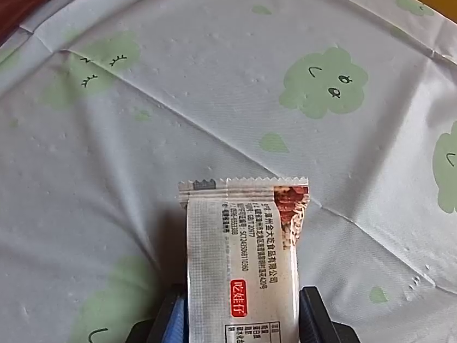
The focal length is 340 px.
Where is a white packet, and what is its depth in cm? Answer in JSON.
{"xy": [242, 223], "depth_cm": 11.6}
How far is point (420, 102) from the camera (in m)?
0.18
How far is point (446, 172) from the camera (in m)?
0.16
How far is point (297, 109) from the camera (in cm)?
16.4
